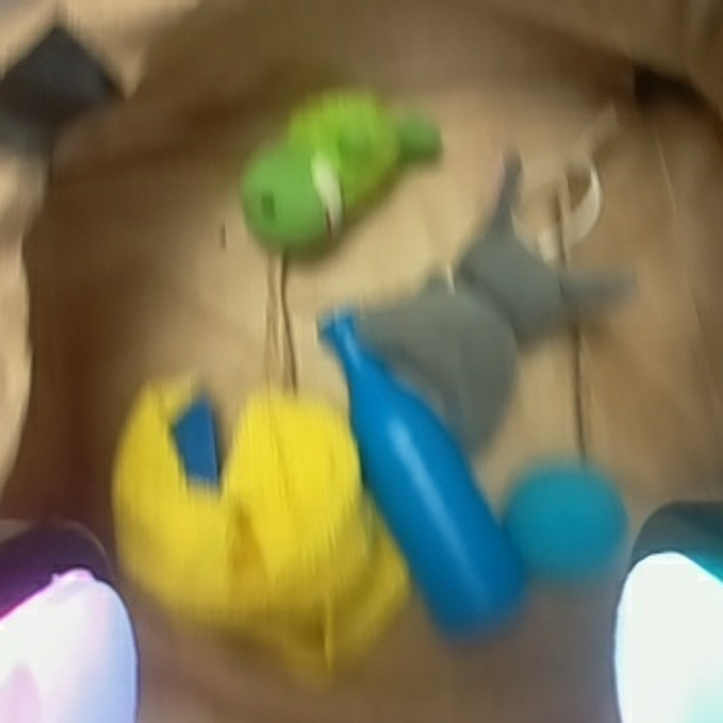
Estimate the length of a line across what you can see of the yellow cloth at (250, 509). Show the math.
Physical size ≈ 10.3 cm
Endpoints: (120, 447), (407, 584)
Size in pixels = √((407 − 120)² + (584 − 447)²) = 318 px
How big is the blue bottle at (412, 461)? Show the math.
Physical size ≈ 11.3 cm
Endpoints: (339, 315), (495, 627)
Size in pixels = √((495 − 339)² + (627 − 315)²) = 349 px
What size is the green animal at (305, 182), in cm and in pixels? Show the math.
Physical size ≈ 6.4 cm
Endpoints: (251, 227), (393, 111)
Size in pixels = √((393 − 251)² + (227 − 111)²) = 183 px
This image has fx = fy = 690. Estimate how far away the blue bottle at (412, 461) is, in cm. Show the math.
Distance = focal length × physical size / size in pixels = 690 × 11.3 / 349 = 22.3 cm
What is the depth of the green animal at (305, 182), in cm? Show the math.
Distance = focal length × physical size / size in pixels = 690 × 6.4 / 183 = 24.1 cm
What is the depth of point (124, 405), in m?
0.25
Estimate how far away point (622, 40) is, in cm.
21.3
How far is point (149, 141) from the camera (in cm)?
25.8
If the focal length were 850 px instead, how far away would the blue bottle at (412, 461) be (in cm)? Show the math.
Distance = focal length × physical size / size in pixels = 850 × 11.3 / 349 = 27.5 cm
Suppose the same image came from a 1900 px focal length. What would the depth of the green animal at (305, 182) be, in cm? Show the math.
Distance = focal length × physical size / size in pixels = 1900 × 6.4 / 183 = 66.4 cm
